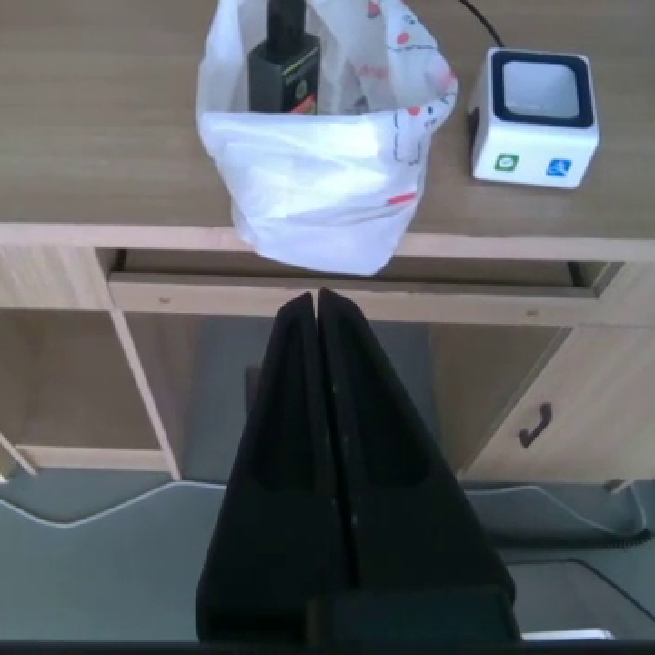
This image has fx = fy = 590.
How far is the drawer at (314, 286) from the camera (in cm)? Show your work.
True size ≈ 51.2 cm
Edges: (109, 281), (599, 295)
Size in pixels = √((599 − 109)² + (295 − 281)²) = 490 px
Distance from the camera = focal length × true size / size in pixels = 590 × 51.2 / 490 = 61.6 cm
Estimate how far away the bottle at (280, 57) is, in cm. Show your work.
True size ≈ 6.1 cm
Edges: (250, 57), (319, 57)
Size in pixels = 319 − 250 = 69 px
Distance from the camera = focal length × true size / size in pixels = 590 × 6.1 / 69 = 52.2 cm
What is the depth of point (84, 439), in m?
1.068
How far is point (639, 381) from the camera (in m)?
0.743
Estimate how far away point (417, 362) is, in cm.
127.5
